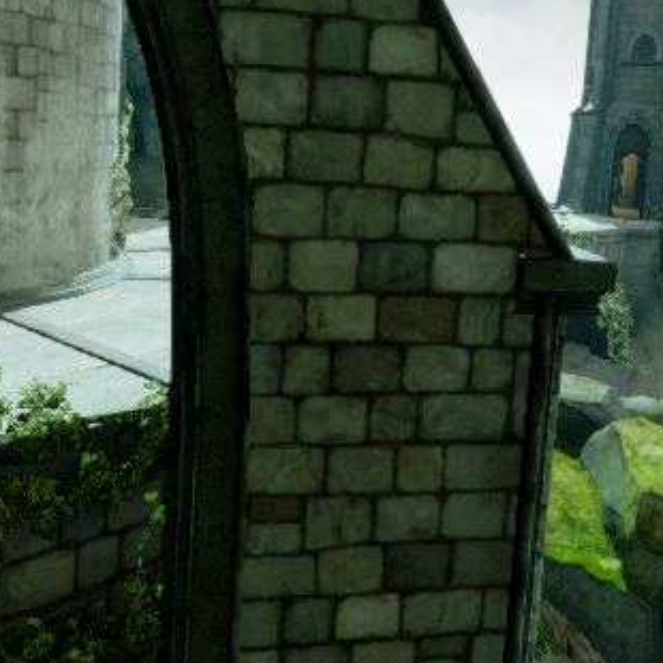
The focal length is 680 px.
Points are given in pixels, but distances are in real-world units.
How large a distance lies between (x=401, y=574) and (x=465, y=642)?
2.09 feet

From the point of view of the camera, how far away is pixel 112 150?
1051cm

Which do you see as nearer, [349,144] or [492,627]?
[349,144]

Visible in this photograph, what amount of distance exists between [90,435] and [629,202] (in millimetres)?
28565

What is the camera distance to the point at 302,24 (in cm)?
342

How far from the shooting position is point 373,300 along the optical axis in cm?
389

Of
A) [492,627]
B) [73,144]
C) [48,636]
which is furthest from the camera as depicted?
[73,144]

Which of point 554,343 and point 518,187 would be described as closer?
point 518,187

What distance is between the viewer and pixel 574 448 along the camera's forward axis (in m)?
12.3

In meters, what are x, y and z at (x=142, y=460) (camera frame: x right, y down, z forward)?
(-1.37, 0.89, 5.51)

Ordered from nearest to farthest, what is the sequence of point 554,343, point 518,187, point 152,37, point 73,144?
point 152,37, point 518,187, point 554,343, point 73,144

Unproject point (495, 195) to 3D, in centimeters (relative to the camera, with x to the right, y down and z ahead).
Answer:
(93, -78, 375)

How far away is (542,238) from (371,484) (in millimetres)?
1732

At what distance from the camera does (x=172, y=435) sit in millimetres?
4208

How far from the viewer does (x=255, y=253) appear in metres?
3.76

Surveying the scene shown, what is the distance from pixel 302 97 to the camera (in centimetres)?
353

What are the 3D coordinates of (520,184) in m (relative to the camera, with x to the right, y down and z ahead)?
(1.08, -0.84, 3.72)

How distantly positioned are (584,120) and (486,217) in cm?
2379

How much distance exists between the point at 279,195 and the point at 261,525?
1.88 meters

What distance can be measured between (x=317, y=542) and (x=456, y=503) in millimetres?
835

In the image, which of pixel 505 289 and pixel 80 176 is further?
pixel 80 176

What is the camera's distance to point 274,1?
337cm

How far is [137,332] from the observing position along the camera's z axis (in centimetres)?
824
